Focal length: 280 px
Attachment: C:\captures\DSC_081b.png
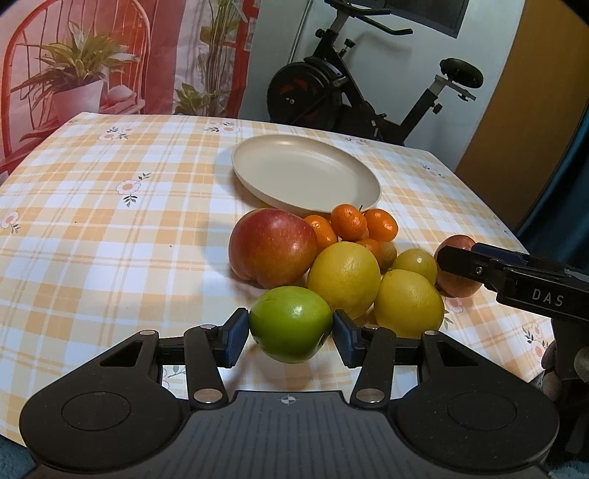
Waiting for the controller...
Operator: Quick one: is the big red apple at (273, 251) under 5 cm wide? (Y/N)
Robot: N
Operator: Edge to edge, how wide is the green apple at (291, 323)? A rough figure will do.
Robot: 4 cm
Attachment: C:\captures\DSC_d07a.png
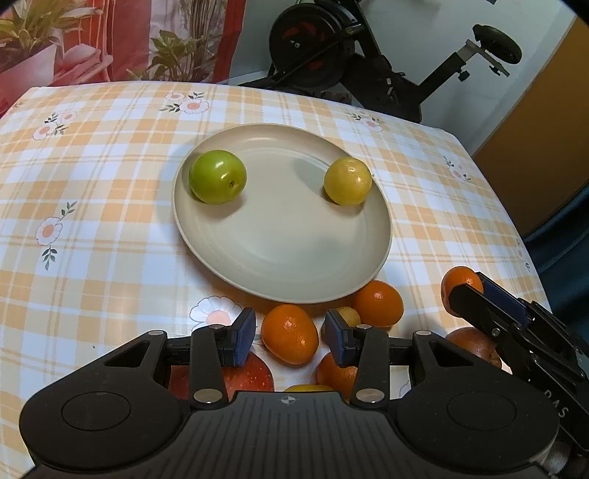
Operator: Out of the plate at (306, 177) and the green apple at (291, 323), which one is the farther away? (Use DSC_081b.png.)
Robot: the plate
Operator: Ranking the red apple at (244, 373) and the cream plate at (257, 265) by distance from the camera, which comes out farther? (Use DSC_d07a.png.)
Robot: the cream plate
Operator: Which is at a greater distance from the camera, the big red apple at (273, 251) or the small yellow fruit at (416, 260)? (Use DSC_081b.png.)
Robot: the small yellow fruit
